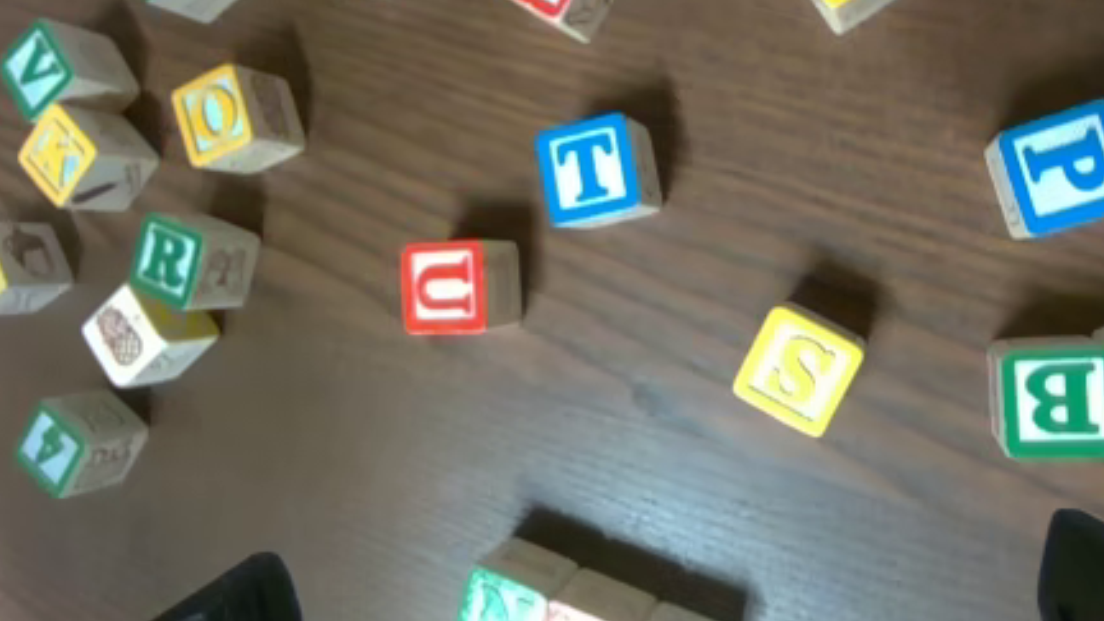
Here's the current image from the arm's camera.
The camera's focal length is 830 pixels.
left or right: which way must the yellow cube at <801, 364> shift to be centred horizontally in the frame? left
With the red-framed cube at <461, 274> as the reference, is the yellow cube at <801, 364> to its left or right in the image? right
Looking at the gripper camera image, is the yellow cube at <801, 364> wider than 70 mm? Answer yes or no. no
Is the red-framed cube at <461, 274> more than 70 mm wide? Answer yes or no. no
